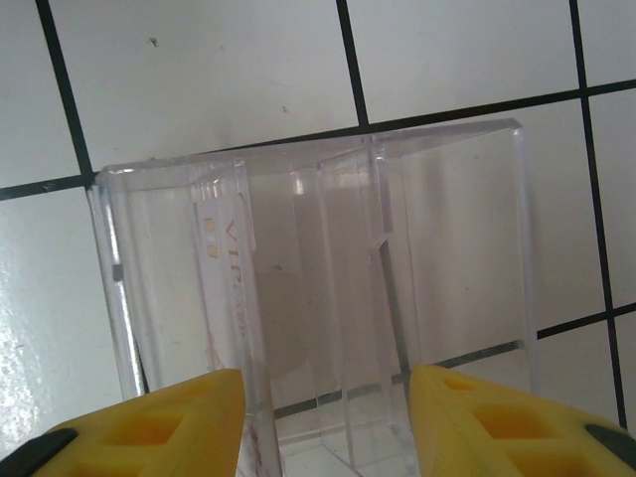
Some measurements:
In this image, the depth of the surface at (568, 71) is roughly sixteen centimetres.
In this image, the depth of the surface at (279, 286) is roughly fifteen centimetres.
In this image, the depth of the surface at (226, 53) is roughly fourteen centimetres.
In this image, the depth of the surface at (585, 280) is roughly seventeen centimetres.
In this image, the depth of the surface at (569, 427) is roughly six centimetres.
